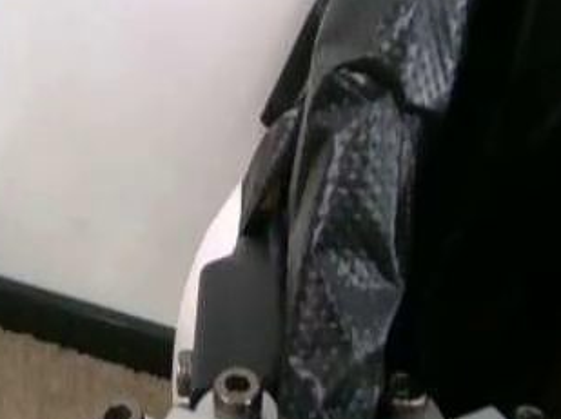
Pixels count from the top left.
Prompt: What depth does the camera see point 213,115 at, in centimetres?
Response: 45.5

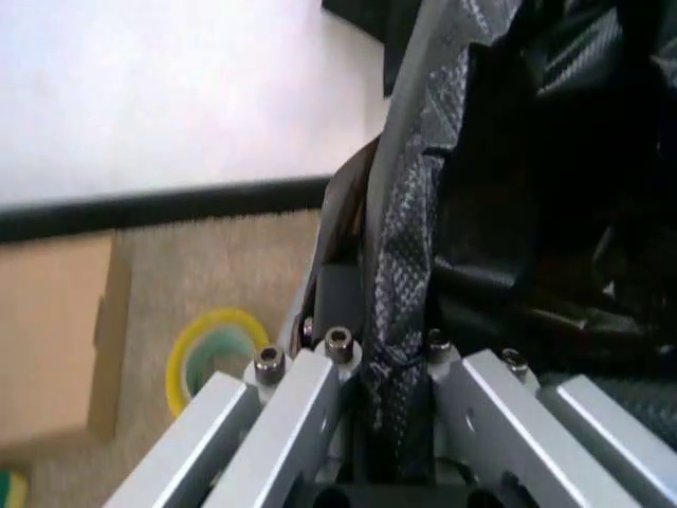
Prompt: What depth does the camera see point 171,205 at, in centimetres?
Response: 52.1

